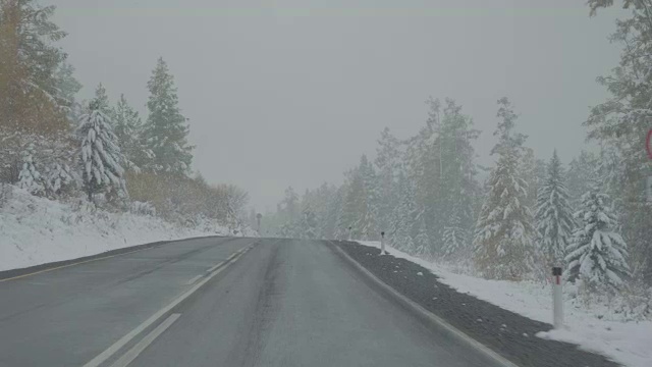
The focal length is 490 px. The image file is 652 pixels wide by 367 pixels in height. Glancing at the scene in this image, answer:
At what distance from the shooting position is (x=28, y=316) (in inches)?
285

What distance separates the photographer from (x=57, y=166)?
72.3 feet

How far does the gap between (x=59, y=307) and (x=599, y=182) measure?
17591 millimetres

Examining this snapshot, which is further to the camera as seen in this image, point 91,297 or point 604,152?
point 604,152

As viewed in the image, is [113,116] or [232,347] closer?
[232,347]

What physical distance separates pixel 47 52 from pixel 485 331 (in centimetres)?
2657

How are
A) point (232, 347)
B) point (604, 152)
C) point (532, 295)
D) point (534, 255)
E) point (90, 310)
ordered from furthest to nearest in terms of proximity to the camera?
point (534, 255) → point (604, 152) → point (532, 295) → point (90, 310) → point (232, 347)

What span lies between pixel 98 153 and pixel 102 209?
9.76 ft

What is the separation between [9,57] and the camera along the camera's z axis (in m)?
17.3

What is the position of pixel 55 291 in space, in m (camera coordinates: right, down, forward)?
(-5.28, 2.10, 9.55)

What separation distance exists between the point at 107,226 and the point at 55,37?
41.9 ft

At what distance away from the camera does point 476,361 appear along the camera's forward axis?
556 centimetres

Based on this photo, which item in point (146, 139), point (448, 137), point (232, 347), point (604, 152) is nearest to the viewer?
point (232, 347)

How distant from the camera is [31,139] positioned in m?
19.7

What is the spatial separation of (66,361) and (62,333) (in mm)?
1313

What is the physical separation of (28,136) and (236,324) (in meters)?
16.6

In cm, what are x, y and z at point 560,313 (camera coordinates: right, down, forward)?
(368, 204, 768)

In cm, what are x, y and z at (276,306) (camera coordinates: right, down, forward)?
(-86, 214, 854)

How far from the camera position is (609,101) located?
2023 centimetres

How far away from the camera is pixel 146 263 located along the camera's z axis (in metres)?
14.6

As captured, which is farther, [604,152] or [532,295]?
[604,152]

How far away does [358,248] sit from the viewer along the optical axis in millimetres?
23750

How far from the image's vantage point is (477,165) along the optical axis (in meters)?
64.2
